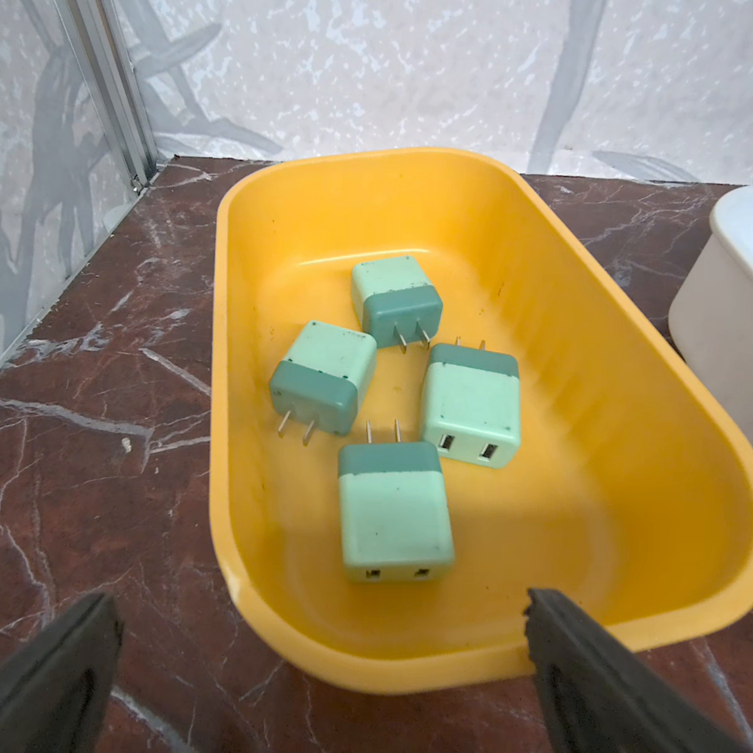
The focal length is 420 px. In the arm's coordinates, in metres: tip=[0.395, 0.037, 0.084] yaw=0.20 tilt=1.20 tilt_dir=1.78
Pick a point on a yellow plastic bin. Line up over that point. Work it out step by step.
Yellow plastic bin: at (629, 513)
Going straight down, the gripper lands at: (321, 624)
Error right in the picture: about 0.118 m
Error up in the picture: about 0.044 m
Picture right, in the arm's axes = (cos(yaw), sin(yaw)) = (cos(0.20), sin(0.20)) = (0.980, 0.199)
Picture up, in the arm's axes = (-sin(yaw), cos(yaw)) = (-0.199, 0.980)
Move = error right * picture right + error up * picture up = 0.118 * (0.980, 0.199) + 0.044 * (-0.199, 0.980) = (0.107, 0.067) m
Goal = tip + move = (0.395, 0.037) + (0.107, 0.067) = (0.502, 0.104) m
Distance to move = sqrt(0.107^2 + 0.067^2) = 0.126 m
Already lined up (within 0.02 m)? 0.126 >= 0.02, so no
